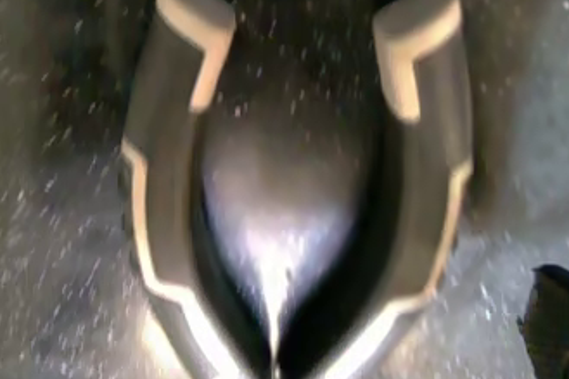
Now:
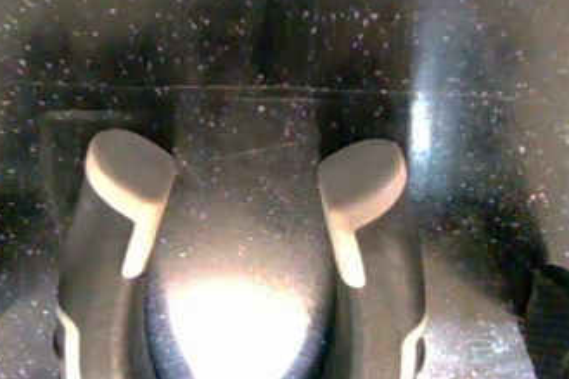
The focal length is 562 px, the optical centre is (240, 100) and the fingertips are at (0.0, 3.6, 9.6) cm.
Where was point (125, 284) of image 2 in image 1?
[192, 118]
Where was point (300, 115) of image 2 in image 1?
out of view
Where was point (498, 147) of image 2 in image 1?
[544, 3]
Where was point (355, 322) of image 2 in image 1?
[405, 158]
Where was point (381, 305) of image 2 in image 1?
[433, 138]
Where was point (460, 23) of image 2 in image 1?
out of view
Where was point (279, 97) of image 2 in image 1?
out of view
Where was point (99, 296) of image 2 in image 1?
[167, 130]
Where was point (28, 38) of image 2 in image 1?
out of view
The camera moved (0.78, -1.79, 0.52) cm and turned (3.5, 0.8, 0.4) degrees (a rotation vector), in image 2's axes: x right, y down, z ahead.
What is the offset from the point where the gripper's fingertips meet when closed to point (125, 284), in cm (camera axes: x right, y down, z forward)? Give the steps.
Same point in image 1: (192, 118)
Lens distortion: small
Without the rotation = (192, 118) rotated by (-3.5, -0.8, -0.4) degrees = (184, 153)
Shift in y = 153 - 284 = -131 px
Pixels from centre = 153 - 100 = 53 px
Depth = (focal length · move down - pixels from centre · move ahead) / shift = (562 · (-1.79) - 53 · 0.52) / (-131) = (-1005.98 - 27.56) / (-131) = -1033.54 / (-131) = 7.9 cm
Right of the camera = (x - centre x) · depth / focal length = (125 - 240) · 7.9 / 562 = -1.6 cm
Down from the camera = (y - centre y) · depth / focal length = (284 - 100) · 7.9 / 562 = 2.6 cm
From the fingertips = (right, down, depth) - fingertips = (-1.6, 2.6, 7.9) - (0.0, 3.6, 9.6) = (-1.6, -1.0, -1.7) cm
Would the fingertips close on that exact spot? maybe
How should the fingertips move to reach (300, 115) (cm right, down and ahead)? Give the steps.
Same point in image 1: out of view, so can't triangulate
Depth ≈ 8.5 cm
Right of the camera = (x - centre x) · depth / focal length = (300 - 240) · 8.5 / 562 = 0.9 cm
Down from the camera = (y - centre y) · depth / focal length = (115 - 100) · 8.5 / 562 = 0.2 cm
From the fingertips = (right, down, depth) - fingertips = (0.9, 0.2, 8.5) - (0.0, 3.6, 9.6) = (0.9, -3.4, -1.1) cm
Would the fingertips close on that exact spot? no
